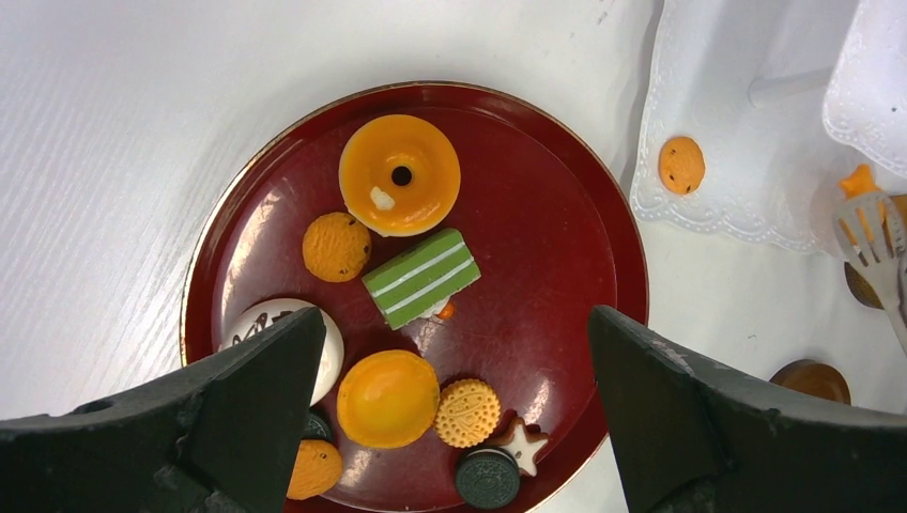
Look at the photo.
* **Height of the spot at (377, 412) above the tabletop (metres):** 0.030
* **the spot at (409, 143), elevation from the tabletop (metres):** 0.032
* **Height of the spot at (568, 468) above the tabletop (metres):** 0.020
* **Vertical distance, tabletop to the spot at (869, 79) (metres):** 0.133
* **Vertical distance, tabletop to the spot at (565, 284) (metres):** 0.000
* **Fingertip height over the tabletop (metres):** 0.160
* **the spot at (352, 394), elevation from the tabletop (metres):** 0.028
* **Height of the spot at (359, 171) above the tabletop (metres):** 0.034
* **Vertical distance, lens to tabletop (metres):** 0.300
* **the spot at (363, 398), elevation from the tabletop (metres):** 0.029
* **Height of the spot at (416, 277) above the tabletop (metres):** 0.032
